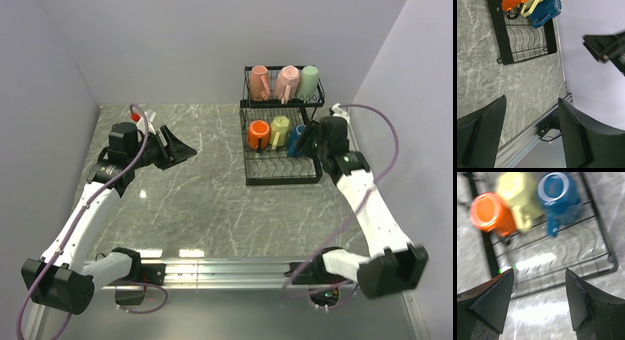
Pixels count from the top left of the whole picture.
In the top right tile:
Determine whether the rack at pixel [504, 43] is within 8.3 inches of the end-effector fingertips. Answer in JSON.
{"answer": false}
